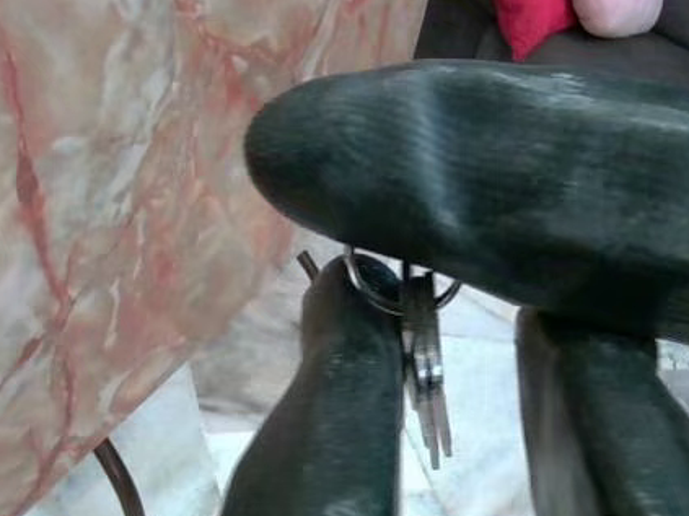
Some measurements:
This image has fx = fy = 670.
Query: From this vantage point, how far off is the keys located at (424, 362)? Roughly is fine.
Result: Roughly 3 inches.
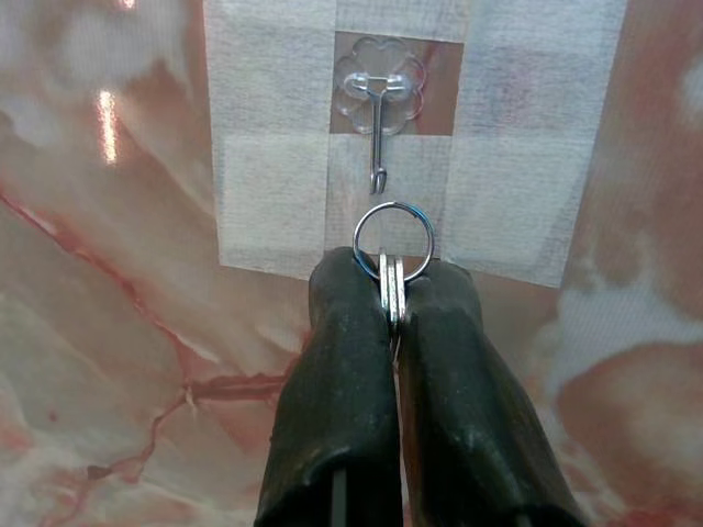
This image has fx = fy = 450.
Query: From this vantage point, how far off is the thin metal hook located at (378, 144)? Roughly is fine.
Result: Roughly 4 inches.
